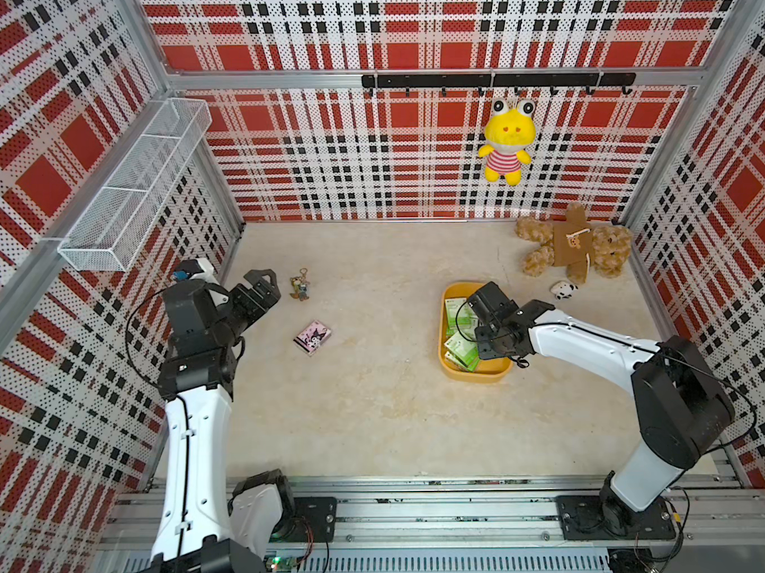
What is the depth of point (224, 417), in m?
0.51
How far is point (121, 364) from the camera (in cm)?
79.2
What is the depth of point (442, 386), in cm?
92.4
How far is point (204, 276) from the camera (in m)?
0.67
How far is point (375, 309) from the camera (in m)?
1.05
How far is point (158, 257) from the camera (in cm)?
90.8
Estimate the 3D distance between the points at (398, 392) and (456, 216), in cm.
59.3
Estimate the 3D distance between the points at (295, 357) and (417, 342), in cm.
28.8
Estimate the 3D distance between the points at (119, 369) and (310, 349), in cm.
36.2
